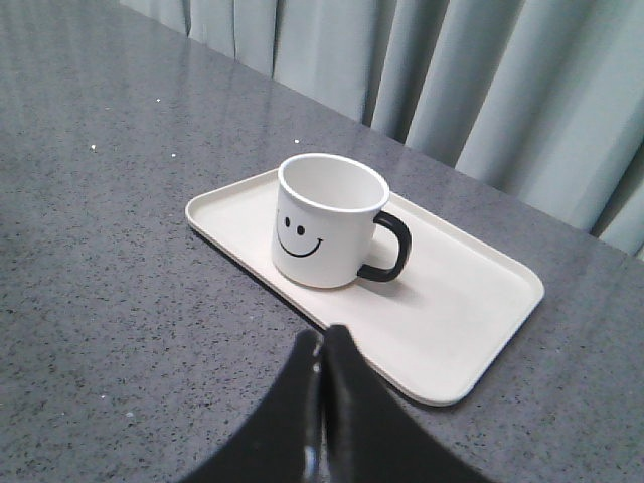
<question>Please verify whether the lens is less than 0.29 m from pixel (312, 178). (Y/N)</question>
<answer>N</answer>
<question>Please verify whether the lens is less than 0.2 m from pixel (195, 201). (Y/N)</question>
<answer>N</answer>
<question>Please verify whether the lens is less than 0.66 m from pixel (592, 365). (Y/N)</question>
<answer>Y</answer>
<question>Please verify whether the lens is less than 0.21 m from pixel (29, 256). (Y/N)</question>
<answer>N</answer>
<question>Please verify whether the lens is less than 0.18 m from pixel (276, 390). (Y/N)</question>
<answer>Y</answer>
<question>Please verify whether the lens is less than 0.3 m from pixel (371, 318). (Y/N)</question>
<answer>N</answer>
